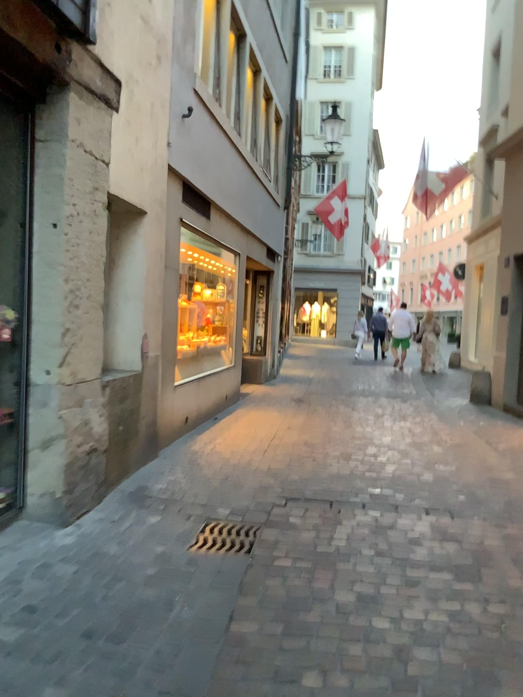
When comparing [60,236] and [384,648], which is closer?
[384,648]

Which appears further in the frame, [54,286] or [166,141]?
[166,141]

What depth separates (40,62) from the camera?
3010 millimetres

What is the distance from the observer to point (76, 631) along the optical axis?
2350 mm

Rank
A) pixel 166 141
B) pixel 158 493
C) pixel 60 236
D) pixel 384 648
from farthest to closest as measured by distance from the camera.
pixel 166 141, pixel 158 493, pixel 60 236, pixel 384 648

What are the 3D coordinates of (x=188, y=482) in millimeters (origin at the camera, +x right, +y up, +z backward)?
(-566, -1101, -4551)

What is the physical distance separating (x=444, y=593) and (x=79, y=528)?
2039 mm

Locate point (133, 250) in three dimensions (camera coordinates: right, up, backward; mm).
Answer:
(-1002, 714, -4602)

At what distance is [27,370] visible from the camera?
11.4ft

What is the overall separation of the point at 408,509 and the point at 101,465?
2163 millimetres

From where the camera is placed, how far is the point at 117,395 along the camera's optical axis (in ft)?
13.6

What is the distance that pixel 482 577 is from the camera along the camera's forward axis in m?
3.09

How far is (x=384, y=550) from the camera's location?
11.1 feet

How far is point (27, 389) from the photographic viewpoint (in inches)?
137

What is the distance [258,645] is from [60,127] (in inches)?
112

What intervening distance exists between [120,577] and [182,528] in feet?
2.54

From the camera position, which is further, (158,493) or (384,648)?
(158,493)

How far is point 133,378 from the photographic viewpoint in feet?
14.9

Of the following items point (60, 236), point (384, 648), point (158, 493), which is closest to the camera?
point (384, 648)

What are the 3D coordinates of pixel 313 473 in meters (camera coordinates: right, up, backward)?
(0.45, -1.14, -4.99)

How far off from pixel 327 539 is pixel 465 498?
4.94 ft

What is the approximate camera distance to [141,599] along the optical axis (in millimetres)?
2666

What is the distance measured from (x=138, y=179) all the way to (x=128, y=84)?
67 centimetres
